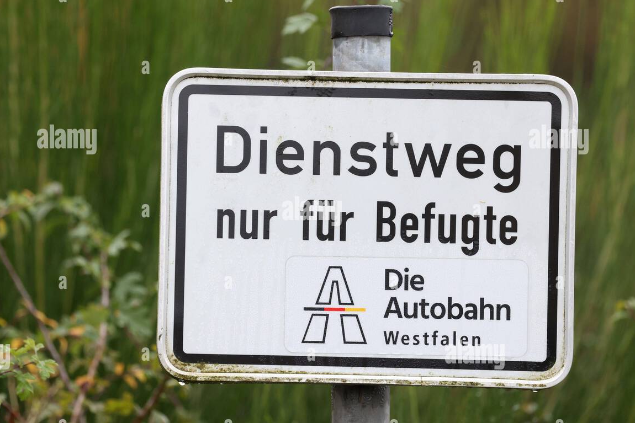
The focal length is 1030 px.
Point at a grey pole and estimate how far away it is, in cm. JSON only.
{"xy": [361, 55], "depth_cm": 106.6}
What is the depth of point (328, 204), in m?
1.065
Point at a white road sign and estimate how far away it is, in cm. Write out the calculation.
Position in the image: (367, 226)
Opposite edges: (160, 224), (571, 233)
Apparent size = √((571 − 160)² + (233 − 224)²) = 411 px
Actual size ≈ 42.4 cm
Distance from the camera = focal length × actual size / apparent size = 1030 × 42.4 / 411 = 106.3 cm
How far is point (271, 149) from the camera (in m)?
1.066
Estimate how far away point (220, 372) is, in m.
1.055
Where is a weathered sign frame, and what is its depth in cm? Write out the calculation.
Position in the image: (297, 369)
Opposite edges: (160, 278), (573, 226)
Apparent size = √((573 − 160)² + (278 − 226)²) = 416 px
Actual size ≈ 42.7 cm
Distance from the camera = focal length × actual size / apparent size = 1030 × 42.7 / 416 = 105.7 cm
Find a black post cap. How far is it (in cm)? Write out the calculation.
Position in the image: (361, 21)
Opposite edges: (332, 21), (391, 19)
Apparent size = √((391 − 332)² + (21 − 19)²) = 59 px
Actual size ≈ 6.1 cm
Distance from the camera = focal length × actual size / apparent size = 1030 × 6.1 / 59 = 106.5 cm
